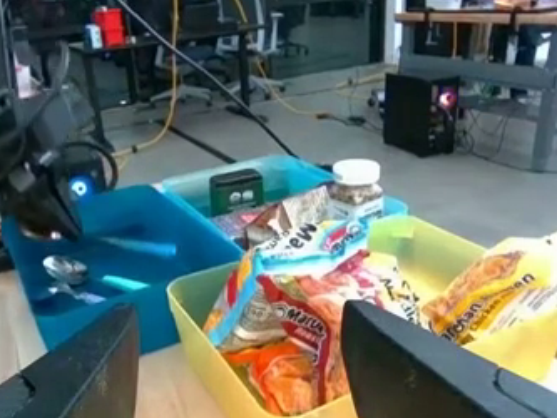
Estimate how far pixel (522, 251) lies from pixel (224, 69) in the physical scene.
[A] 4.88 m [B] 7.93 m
[A]
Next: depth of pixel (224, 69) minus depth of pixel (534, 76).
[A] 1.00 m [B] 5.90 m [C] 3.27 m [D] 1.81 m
[D]
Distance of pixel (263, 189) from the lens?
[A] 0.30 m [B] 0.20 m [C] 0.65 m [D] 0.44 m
[C]
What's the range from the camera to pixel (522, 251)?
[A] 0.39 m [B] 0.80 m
[A]
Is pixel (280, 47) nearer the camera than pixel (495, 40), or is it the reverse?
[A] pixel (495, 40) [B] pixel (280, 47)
[A]
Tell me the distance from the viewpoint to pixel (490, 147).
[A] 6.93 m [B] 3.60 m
[B]
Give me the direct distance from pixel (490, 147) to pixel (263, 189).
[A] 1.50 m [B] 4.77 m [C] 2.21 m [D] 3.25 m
[D]
